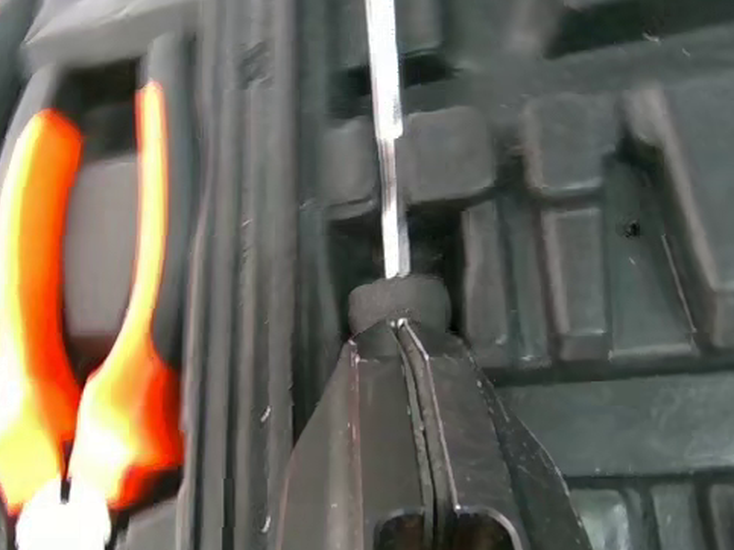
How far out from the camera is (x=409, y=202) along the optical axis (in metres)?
0.112

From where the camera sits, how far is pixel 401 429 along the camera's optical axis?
6.6cm

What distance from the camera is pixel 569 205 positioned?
0.106 metres

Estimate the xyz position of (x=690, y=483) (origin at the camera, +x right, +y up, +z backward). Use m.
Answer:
(0.054, -0.035, -0.098)

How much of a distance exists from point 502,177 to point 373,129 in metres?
0.027

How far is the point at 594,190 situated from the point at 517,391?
0.124 ft

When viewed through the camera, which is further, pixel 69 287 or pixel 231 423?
pixel 69 287

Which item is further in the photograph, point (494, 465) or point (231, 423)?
point (231, 423)

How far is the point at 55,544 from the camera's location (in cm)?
10.3

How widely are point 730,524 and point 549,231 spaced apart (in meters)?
0.054

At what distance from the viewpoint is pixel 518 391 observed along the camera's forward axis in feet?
0.357

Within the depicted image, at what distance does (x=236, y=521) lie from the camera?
0.094 metres

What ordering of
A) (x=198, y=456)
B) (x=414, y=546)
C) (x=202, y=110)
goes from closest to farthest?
(x=414, y=546), (x=198, y=456), (x=202, y=110)

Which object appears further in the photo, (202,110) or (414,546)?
(202,110)

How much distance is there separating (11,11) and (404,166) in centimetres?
11.6

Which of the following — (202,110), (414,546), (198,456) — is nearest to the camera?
(414,546)

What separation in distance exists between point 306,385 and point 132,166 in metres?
0.068

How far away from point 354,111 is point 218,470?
77 mm

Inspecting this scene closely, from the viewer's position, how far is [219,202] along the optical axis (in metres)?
0.115

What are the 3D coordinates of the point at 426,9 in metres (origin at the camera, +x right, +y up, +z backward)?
(0.013, 0.058, -0.135)

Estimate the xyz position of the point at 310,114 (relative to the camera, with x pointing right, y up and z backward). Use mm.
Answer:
(-11, 32, -122)

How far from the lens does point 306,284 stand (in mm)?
108

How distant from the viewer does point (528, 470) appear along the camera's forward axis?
2.52 inches
